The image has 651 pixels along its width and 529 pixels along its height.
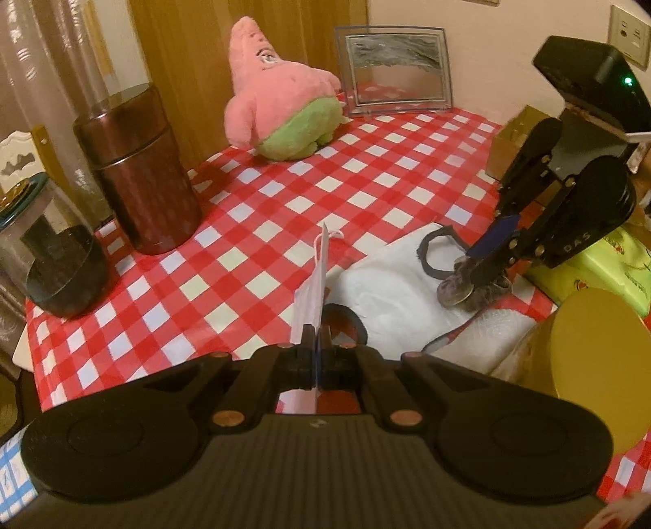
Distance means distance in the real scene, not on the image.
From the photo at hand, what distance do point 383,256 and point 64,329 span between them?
37.6 cm

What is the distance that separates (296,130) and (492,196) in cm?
27.6

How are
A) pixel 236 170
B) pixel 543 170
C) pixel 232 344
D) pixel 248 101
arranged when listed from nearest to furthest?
pixel 543 170, pixel 232 344, pixel 248 101, pixel 236 170

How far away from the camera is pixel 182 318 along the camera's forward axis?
0.883 ft

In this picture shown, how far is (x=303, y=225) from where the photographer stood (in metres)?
0.340

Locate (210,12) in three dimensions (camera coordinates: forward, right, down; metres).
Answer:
(0.328, -0.163, -0.377)

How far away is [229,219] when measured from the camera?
361 mm

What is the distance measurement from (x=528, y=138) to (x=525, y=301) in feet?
0.502

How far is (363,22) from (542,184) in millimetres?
603

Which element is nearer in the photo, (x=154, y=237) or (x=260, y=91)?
(x=154, y=237)

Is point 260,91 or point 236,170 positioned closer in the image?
point 260,91

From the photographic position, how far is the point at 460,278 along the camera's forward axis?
0.223 metres

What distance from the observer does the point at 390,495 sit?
0.121 feet

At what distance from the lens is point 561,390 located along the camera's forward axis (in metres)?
0.083

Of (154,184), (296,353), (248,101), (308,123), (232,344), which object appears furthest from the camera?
(308,123)

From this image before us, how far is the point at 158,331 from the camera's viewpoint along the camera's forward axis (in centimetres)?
25.9

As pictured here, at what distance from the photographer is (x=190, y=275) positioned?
30.7 centimetres

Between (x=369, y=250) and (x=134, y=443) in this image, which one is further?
(x=369, y=250)

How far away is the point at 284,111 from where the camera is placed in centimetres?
36.7

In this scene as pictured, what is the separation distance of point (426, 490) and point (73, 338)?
369mm

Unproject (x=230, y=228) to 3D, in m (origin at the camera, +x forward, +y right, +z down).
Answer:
(0.352, -0.104, -0.036)

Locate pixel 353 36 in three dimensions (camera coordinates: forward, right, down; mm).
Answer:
(431, 64, -393)

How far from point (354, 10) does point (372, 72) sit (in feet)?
0.701
